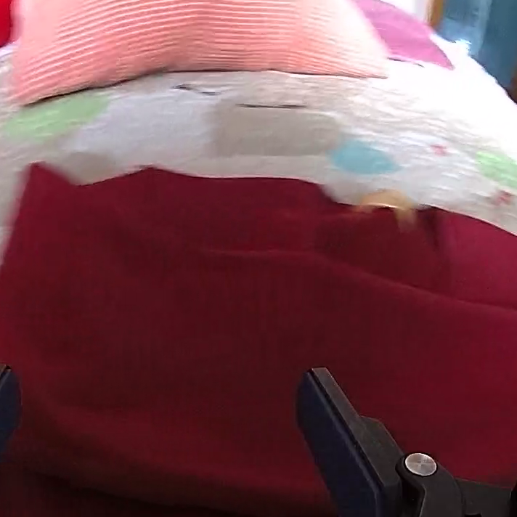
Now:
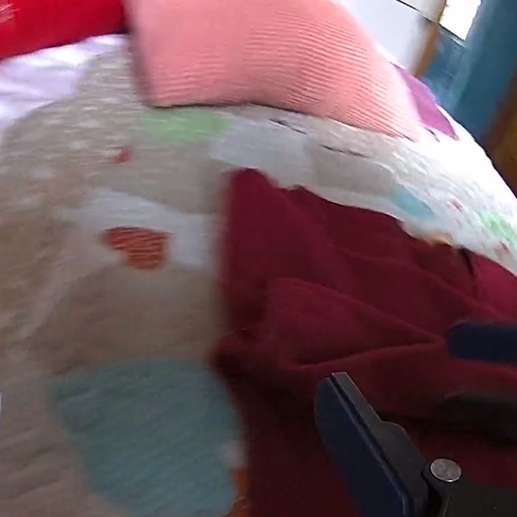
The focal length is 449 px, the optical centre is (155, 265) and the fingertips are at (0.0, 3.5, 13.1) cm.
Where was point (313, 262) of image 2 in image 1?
[111, 275]
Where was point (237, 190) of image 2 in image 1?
[25, 195]
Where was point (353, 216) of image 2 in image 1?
[235, 192]
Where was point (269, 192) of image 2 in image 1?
[67, 191]
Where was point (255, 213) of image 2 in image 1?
[33, 223]
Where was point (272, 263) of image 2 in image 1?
[28, 286]
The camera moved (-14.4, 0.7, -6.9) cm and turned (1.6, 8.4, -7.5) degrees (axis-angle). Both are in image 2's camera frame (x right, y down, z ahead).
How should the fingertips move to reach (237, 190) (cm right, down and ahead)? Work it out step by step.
In image 1: (25, 195)
Lens distortion: small
Corrected for the turn = (25, 195) rotated by (-1.6, -8.4, 7.5) degrees = (-39, 183)
Parallax in x = -39 - 237 = -276 px
Pixels from centre = -39 - 155 = -194 px
Depth = (focal length * move right - pixels from centre * move ahead) / parallax = (449 * (-14.4) - (-194) * (-6.9)) / (-276) = (-6465.6 - 1338.6) / (-276) = -7804.2 / (-276) = 28.3 cm
Right of the camera = (x - centre x) * depth / focal length = (237 - 155) * 28.3 / 449 = 5.2 cm
Down from the camera = (y - centre y) * depth / focal length = (190 - 265) * 28.3 / 449 = -4.7 cm
From the fingertips = (right, down, depth) - fingertips = (5.2, -4.7, 28.3) - (0.0, 3.5, 13.1) = (5.2, -8.2, 15.2) cm
Between the fingers? no
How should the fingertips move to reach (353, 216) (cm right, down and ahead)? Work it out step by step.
In image 1: (235, 192)
Lens distortion: too large to triangulate
Depth: about 32.9 cm
Right of the camera: about 15.7 cm
Down from the camera: about -3.9 cm
From the fingertips = (right, down, depth) - fingertips = (15.7, -3.9, 32.9) - (0.0, 3.5, 13.1) = (15.7, -7.4, 19.8) cm
Between the fingers? no
